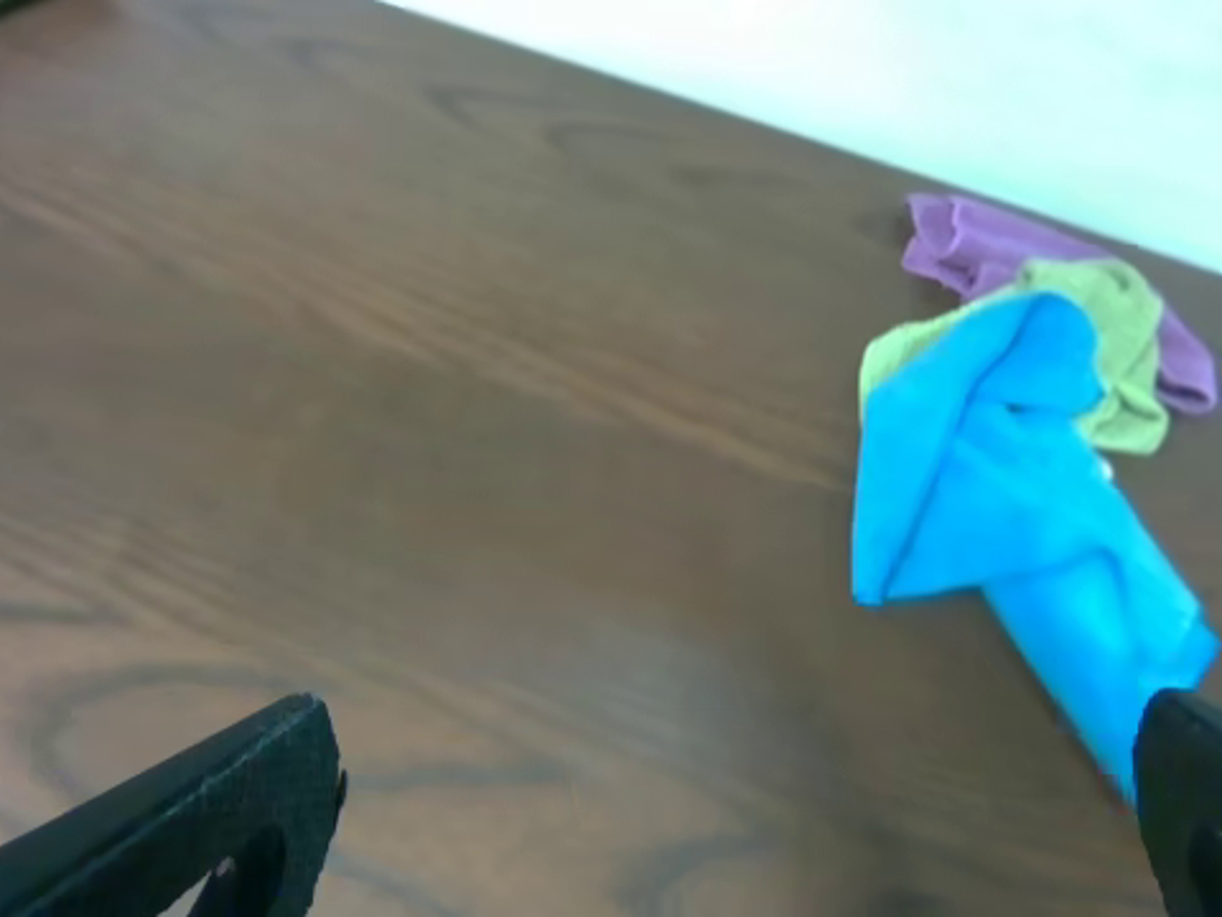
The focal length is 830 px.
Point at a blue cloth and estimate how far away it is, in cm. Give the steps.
Location: (994, 510)
Opposite edges: (929, 348), (1087, 748)
Size in the image = √((1087 − 929)² + (748 − 348)²) = 430 px
Real size ≈ 21.8 cm
Depth = focal length × real size / size in the image = 830 × 21.8 / 430 = 42.1 cm
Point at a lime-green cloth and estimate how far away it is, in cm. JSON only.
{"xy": [1101, 284], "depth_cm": 49.4}
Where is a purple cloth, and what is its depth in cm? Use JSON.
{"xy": [976, 240], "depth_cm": 55.4}
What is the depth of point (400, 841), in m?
0.308
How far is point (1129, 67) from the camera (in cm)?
58.3
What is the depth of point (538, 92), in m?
0.635
